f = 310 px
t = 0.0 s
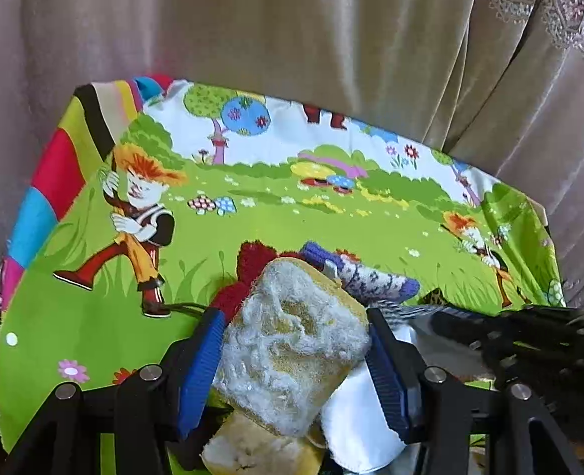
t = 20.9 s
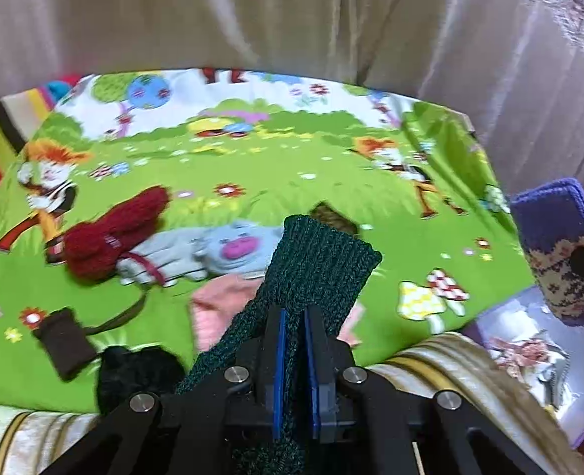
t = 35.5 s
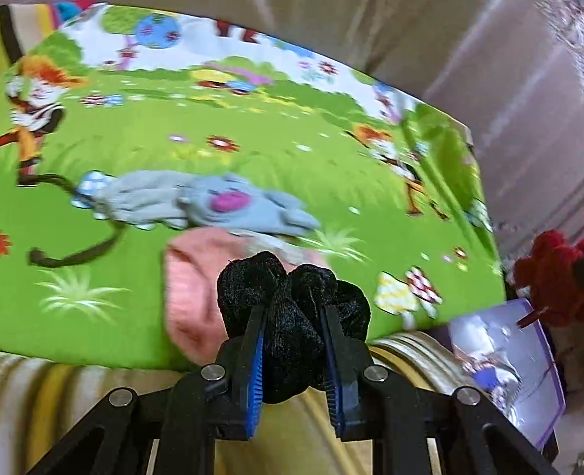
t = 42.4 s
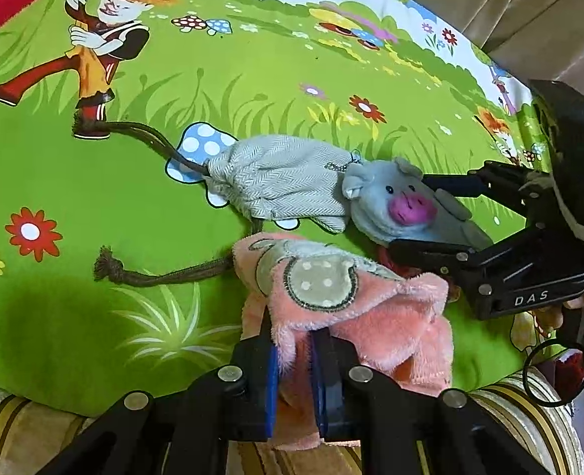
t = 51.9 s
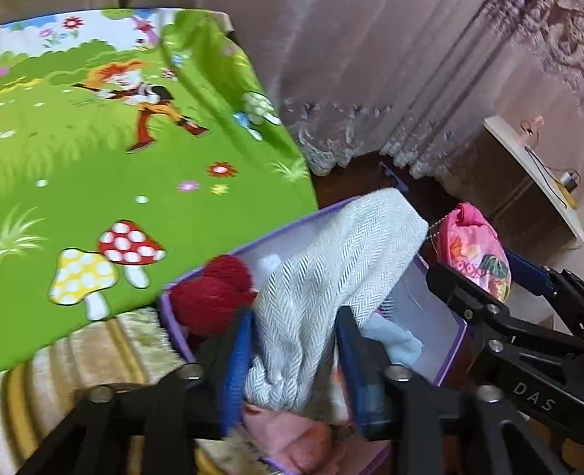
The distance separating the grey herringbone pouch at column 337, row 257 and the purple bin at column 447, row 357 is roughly 0.304 metres.
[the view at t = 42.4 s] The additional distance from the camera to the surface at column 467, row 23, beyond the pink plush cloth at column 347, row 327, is 0.342 metres.
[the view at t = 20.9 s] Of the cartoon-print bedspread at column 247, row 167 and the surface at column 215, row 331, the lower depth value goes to the surface at column 215, row 331.
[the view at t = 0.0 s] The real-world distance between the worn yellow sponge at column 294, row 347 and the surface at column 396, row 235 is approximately 0.396 metres.
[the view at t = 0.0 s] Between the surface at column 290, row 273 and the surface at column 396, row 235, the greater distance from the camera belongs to the surface at column 396, row 235.
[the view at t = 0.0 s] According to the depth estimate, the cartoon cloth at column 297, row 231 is 0.405 metres from the camera.
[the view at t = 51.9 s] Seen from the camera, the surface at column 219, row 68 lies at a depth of 0.417 metres.
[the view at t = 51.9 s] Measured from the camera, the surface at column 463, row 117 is 1.374 metres away.
